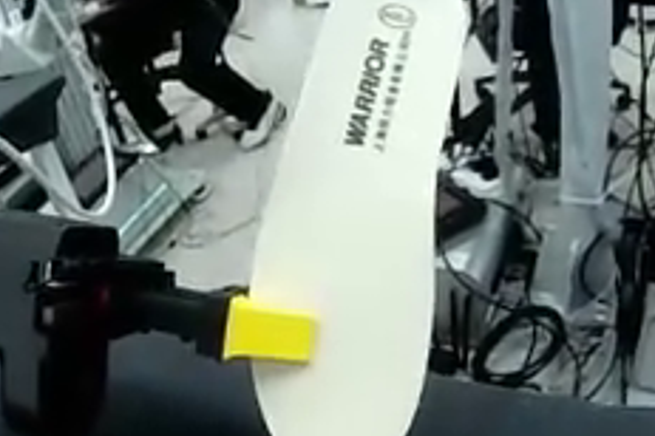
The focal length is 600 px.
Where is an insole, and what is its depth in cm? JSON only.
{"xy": [347, 261], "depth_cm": 26.3}
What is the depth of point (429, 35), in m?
0.264
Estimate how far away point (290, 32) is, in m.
3.435
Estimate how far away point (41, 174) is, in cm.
129.1
